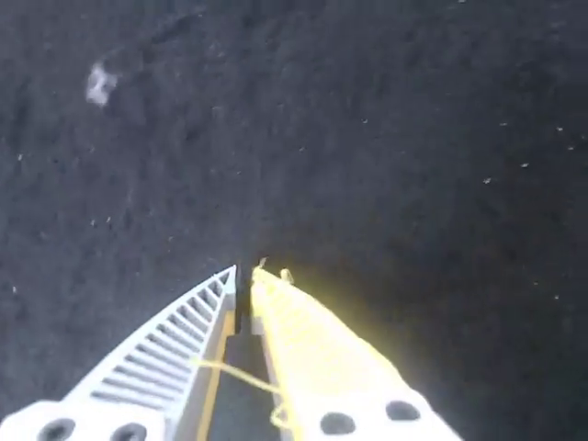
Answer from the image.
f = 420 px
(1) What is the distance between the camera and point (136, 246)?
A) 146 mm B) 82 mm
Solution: A
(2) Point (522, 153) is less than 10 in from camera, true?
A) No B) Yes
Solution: B
